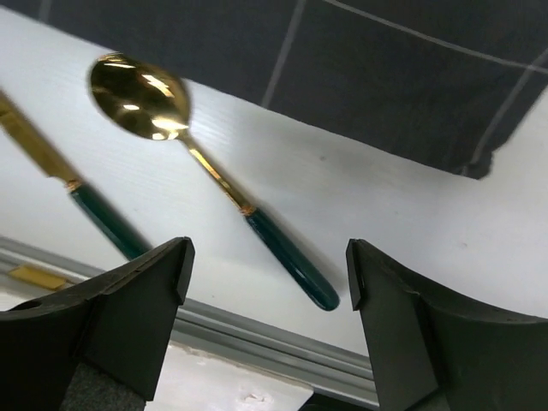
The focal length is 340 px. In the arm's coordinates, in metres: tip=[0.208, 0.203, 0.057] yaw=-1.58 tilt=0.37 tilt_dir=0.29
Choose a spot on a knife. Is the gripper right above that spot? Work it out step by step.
Knife: at (124, 237)
Where the gripper would land: (280, 197)
Gap right in the picture: about -0.096 m
Gap up in the picture: about -0.031 m
Picture right, in the arm's axes = (cos(yaw), sin(yaw)) = (cos(-1.58), sin(-1.58)) = (-0.009, -1.000)
Picture up, in the arm's axes = (-sin(yaw), cos(yaw)) = (1.000, -0.009)
Move = gap right * picture right + gap up * picture up = -0.096 * (-0.009, -1.000) + (-0.031) * (1.000, -0.009) = (-0.030, 0.096) m
Target = tip + move = (0.208, 0.203) + (-0.030, 0.096) = (0.178, 0.299) m
Distance to move = sqrt((-0.030)^2 + 0.096^2) = 0.101 m
Lined up (within 0.02 m)? 0.101 >= 0.02, so no
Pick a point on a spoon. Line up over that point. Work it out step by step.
Spoon: at (147, 100)
Where the gripper would land: (280, 197)
Gap right in the picture: about -0.062 m
Gap up in the picture: about 0.053 m
Picture right, in the arm's axes = (cos(yaw), sin(yaw)) = (cos(-1.58), sin(-1.58)) = (-0.009, -1.000)
Picture up, in the arm's axes = (-sin(yaw), cos(yaw)) = (1.000, -0.009)
Move = gap right * picture right + gap up * picture up = -0.062 * (-0.009, -1.000) + 0.053 * (1.000, -0.009) = (0.054, 0.062) m
Target = tip + move = (0.208, 0.203) + (0.054, 0.062) = (0.262, 0.265) m
Distance to move = sqrt(0.054^2 + 0.062^2) = 0.082 m
Lined up before moving (within 0.02 m)? 0.082 >= 0.02, so no
